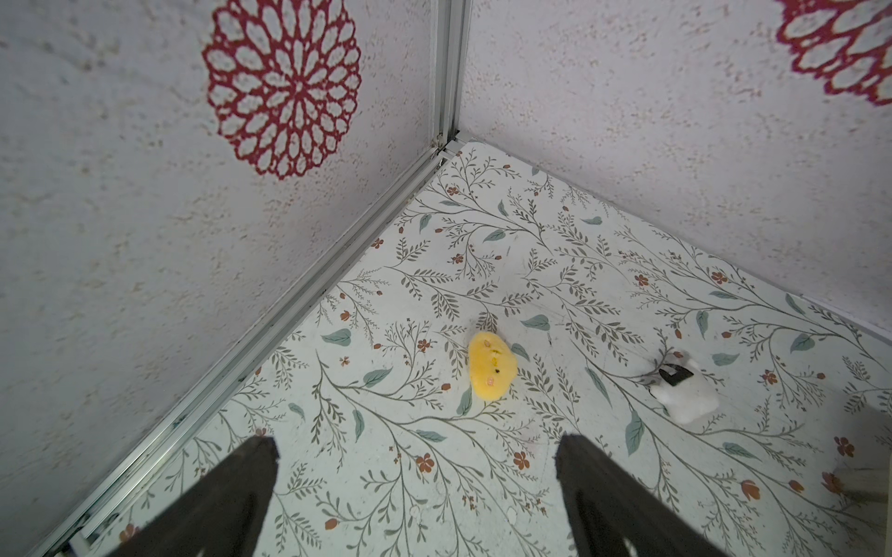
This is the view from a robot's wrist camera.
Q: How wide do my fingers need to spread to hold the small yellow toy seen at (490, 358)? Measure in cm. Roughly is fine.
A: 5 centimetres
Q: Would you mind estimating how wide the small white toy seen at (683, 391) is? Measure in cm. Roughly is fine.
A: 5 centimetres
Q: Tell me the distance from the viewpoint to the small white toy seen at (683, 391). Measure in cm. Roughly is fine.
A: 29 centimetres
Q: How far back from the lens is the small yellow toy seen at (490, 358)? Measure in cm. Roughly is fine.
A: 31 centimetres
